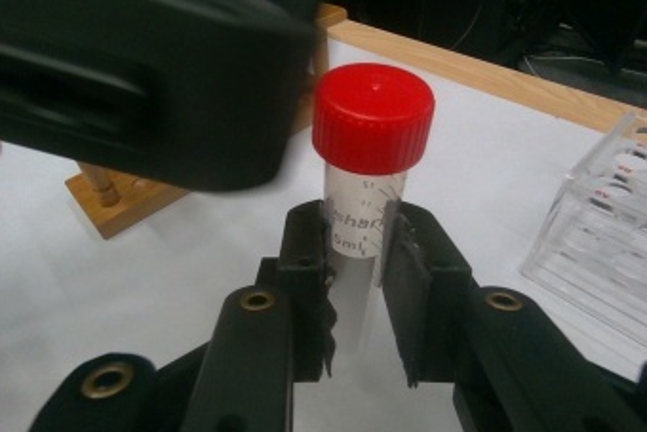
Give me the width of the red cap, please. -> Roughly 1.6 cm.
